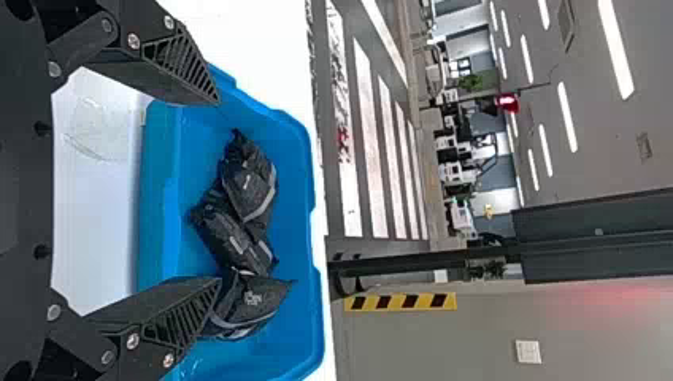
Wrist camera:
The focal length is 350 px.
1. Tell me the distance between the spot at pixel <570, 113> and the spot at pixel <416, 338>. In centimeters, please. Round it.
About 524 centimeters apart.
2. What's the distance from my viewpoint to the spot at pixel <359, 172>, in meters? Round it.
About 3.35 meters.
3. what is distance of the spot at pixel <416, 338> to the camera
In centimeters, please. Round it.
Roughly 229 centimeters from the viewpoint.
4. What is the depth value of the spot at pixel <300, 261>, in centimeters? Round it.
I'd say 46 centimeters.
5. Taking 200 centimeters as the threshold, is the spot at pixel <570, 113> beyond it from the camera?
yes
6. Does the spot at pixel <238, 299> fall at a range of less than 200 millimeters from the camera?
no
